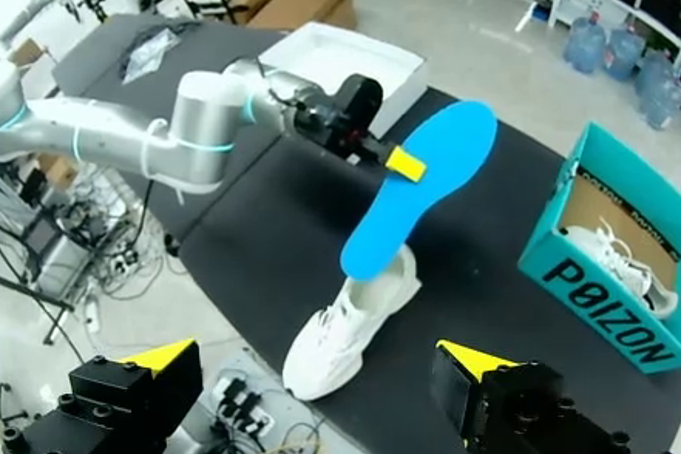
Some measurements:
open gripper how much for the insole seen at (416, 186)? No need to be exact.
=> My estimate is 7cm.
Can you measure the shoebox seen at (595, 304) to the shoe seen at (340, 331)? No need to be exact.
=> Around 43cm, point to point.
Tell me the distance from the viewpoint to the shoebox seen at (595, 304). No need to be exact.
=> I'd say 38cm.
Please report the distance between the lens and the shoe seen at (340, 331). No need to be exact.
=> Roughly 43cm.
